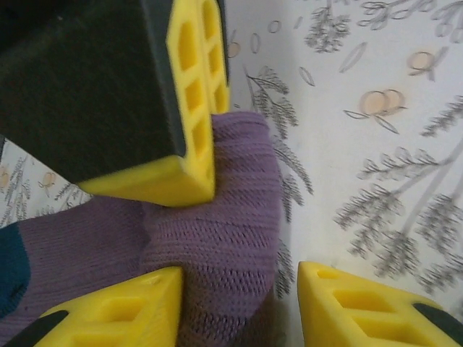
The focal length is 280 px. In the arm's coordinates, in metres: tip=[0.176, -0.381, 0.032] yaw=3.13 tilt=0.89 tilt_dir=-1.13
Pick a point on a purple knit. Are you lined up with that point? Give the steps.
Purple knit: at (89, 247)
Going straight down, the gripper lands at: (239, 277)
Offset right in the picture ≈ -0.094 m
Offset up in the picture ≈ 0.013 m
Picture right, in the arm's axes = (cos(yaw), sin(yaw)) = (cos(3.13), sin(3.13)) = (-1.000, 0.012)
Picture up, in the arm's axes = (-sin(yaw), cos(yaw)) = (-0.012, -1.000)
Move = offset right * picture right + offset up * picture up = -0.094 * (-1.000, 0.012) + 0.013 * (-0.012, -1.000) = (0.094, -0.014) m
New position = tip + move = (0.176, -0.381) + (0.094, -0.014) = (0.270, -0.395) m
Length of the move = sqrt(0.094^2 + (-0.014)^2) = 0.095 m
Lined up (within 0.02 m)? 0.095 >= 0.02, so no
